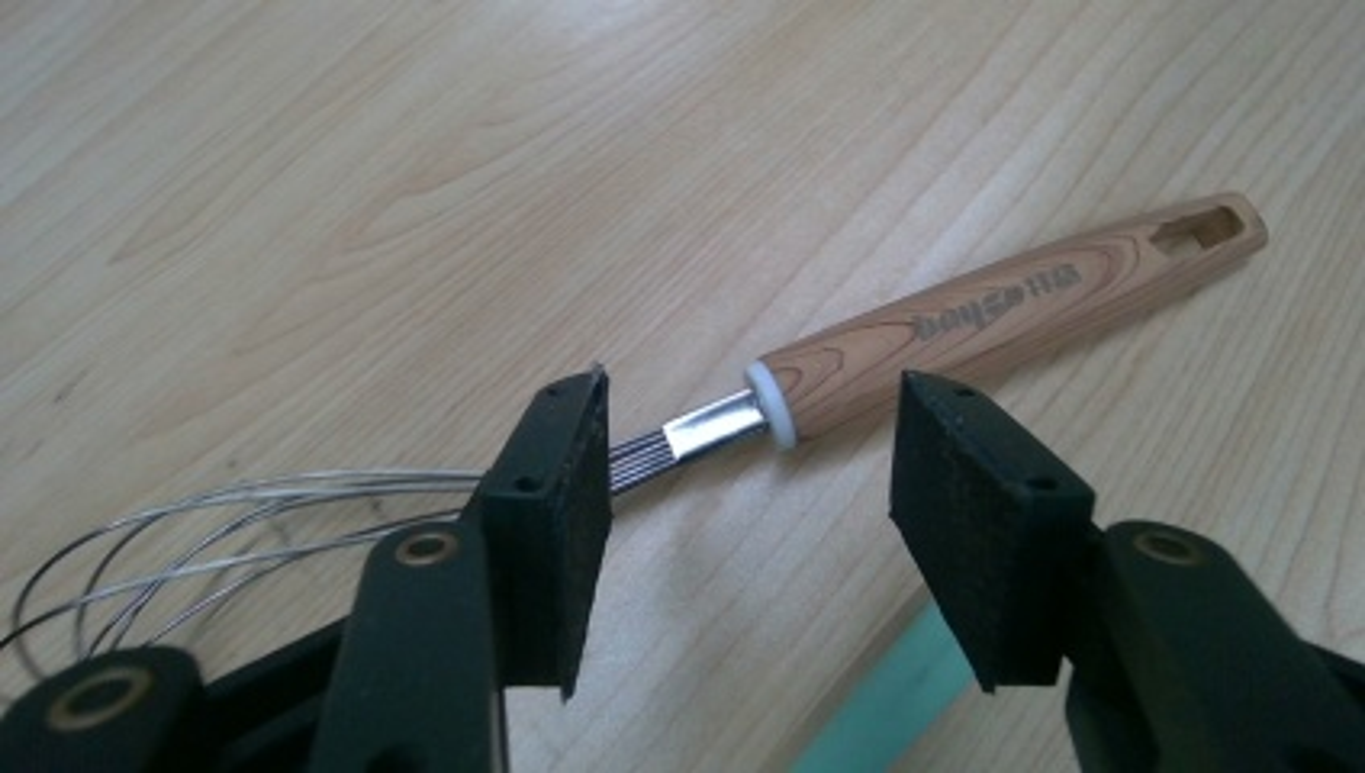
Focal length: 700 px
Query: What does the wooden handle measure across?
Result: 21 millimeters or so.
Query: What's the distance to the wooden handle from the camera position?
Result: Somewhere near 148 millimeters.
